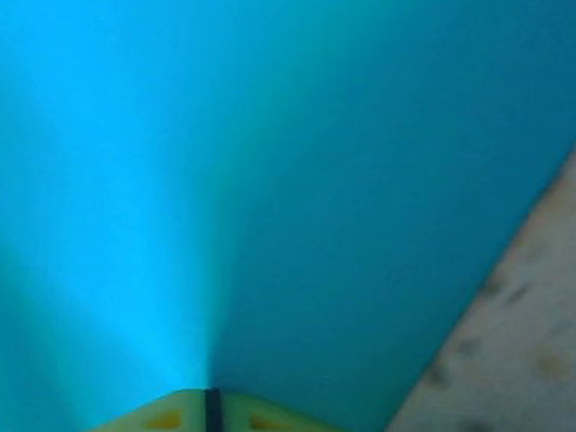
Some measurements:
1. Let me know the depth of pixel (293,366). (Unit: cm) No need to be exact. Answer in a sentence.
Pixel (293,366) sits 8 centimetres from the camera.
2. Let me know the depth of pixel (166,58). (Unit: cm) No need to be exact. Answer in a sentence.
Pixel (166,58) sits 7 centimetres from the camera.
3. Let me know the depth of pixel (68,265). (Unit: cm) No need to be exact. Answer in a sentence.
Pixel (68,265) sits 11 centimetres from the camera.
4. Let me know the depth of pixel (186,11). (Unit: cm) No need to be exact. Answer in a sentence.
Pixel (186,11) sits 7 centimetres from the camera.
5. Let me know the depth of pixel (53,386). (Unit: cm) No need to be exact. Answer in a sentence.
Pixel (53,386) sits 13 centimetres from the camera.
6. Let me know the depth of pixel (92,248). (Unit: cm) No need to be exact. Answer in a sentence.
Pixel (92,248) sits 10 centimetres from the camera.
